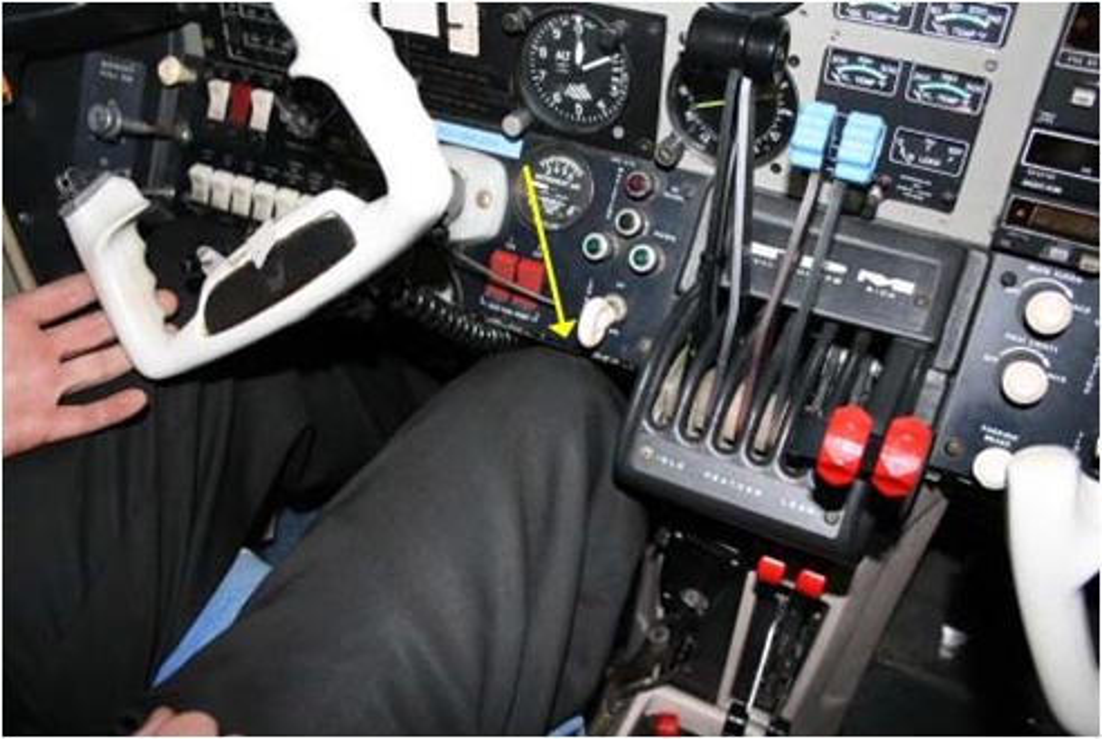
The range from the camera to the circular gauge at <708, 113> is 36.1 inches.
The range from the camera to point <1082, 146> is 32.3 inches.
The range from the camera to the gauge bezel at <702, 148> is 36.7 inches.
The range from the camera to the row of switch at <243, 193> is 42.0 inches.
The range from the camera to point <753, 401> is 34.5 inches.
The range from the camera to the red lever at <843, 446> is 31.2 inches.
